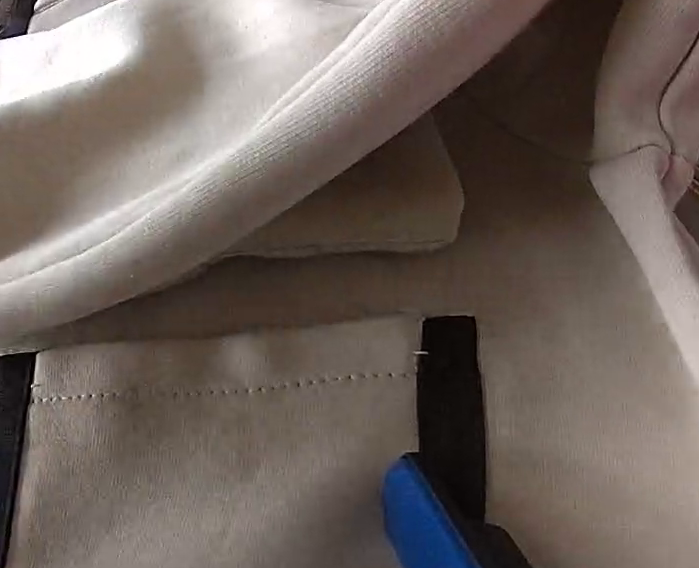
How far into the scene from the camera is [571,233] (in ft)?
0.516

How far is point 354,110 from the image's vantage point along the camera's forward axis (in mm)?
114

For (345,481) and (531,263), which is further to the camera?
(531,263)

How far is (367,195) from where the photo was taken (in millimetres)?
149

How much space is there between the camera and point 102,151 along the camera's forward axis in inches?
5.87

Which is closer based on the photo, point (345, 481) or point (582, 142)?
point (345, 481)

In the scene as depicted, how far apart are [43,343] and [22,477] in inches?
1.47

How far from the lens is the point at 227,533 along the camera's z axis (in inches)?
4.60

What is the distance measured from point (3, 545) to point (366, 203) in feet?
0.393

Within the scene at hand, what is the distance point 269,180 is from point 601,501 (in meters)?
0.094

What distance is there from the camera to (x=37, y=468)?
13.0cm

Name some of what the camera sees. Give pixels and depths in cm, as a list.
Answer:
- black-edged pocket [189, 552]: 11.4 cm

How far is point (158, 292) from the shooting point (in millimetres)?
153

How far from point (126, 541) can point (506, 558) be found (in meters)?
0.080

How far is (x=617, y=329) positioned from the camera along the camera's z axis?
0.139 meters

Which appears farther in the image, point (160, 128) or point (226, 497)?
point (160, 128)

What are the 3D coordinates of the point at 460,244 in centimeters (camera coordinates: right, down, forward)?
(2.9, -1.0, 15.8)

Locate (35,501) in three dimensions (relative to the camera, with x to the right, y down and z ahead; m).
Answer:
(-0.072, 0.052, 0.125)
